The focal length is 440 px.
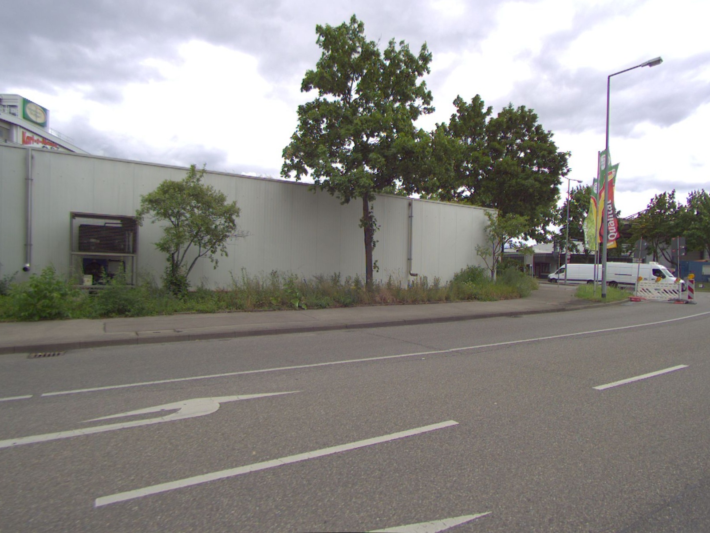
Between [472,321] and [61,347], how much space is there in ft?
32.8

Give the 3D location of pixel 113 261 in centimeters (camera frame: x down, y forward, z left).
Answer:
(-15, 1430, 793)

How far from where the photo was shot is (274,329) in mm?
10438

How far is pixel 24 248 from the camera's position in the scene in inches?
506

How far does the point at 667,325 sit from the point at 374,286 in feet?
30.0

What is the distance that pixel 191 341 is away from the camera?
28.9ft

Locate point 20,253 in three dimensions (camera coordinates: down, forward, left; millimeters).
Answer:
(-377, 12974, 9976)

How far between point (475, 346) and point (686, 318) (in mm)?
10515

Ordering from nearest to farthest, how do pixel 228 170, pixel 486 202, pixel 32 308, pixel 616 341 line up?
pixel 616 341
pixel 32 308
pixel 228 170
pixel 486 202

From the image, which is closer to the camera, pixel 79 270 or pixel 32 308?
pixel 32 308

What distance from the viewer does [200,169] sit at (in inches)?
534

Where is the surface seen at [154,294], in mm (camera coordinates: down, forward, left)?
(796, 12865, 5922)

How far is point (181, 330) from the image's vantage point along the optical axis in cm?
943

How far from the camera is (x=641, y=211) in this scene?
6017cm

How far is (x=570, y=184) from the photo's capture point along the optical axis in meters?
66.2

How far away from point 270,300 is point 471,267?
12289mm

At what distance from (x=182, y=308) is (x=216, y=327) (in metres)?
2.72

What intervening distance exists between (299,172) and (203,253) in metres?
4.48

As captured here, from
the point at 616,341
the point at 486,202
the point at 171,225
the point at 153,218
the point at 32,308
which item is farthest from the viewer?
the point at 486,202

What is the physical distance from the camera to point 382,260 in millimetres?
20221

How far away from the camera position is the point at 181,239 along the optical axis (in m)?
12.5

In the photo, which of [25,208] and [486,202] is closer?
[25,208]

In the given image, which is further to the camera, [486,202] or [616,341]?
[486,202]
